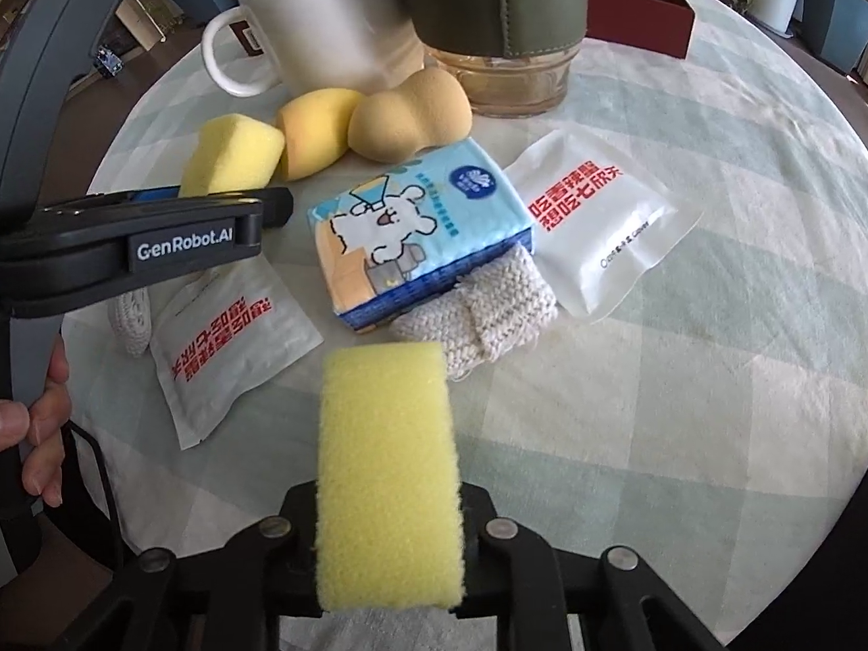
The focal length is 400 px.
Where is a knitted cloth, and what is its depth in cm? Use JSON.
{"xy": [484, 306], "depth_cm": 12.3}
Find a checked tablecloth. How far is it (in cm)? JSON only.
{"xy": [714, 388], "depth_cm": 11.1}
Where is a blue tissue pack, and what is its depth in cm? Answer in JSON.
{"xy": [424, 234], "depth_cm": 12.9}
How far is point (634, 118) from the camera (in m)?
0.15
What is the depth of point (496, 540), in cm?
7.2
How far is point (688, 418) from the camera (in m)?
0.11
